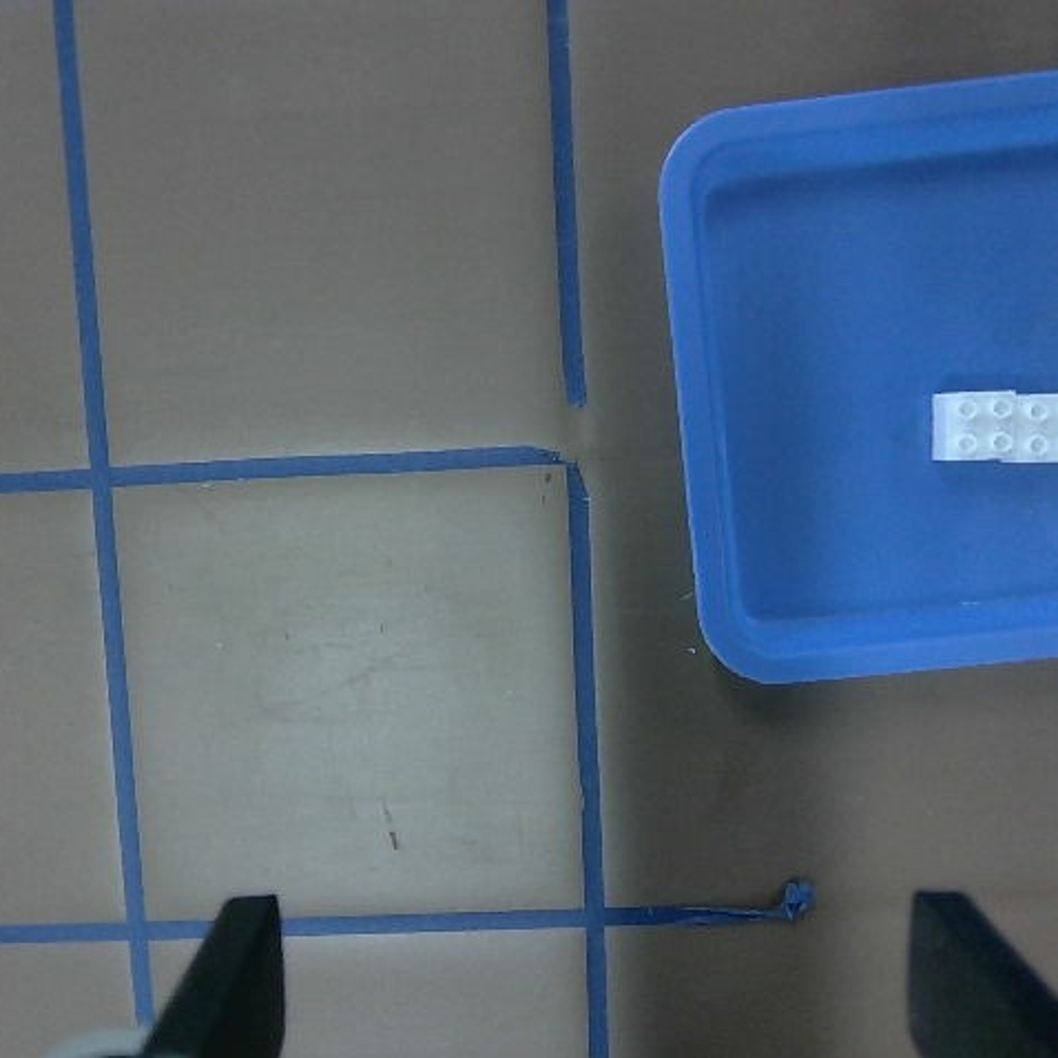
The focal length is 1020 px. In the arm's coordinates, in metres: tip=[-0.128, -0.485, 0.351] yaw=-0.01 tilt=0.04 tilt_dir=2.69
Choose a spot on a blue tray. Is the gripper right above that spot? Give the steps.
Blue tray: pixel (877, 253)
Going straight down, the gripper lands at: (574, 585)
Gap right in the image: about 0.148 m
Gap up in the image: about 0.162 m
Image right, in the arm's axes = (cos(yaw), sin(yaw)) = (cos(-0.01), sin(-0.01)) = (1.000, -0.010)
Image up, in the arm's axes = (-sin(yaw), cos(yaw)) = (0.010, 1.000)
Move = gap right * image right + gap up * image up = 0.148 * (1.000, -0.010) + 0.162 * (0.010, 1.000) = (0.150, 0.161) m
Target = tip + move = (-0.128, -0.485) + (0.150, 0.161) = (0.022, -0.324) m
Distance to move = sqrt(0.150^2 + 0.161^2) = 0.220 m
Lined up (within 0.02 m)? 0.220 >= 0.02, so no
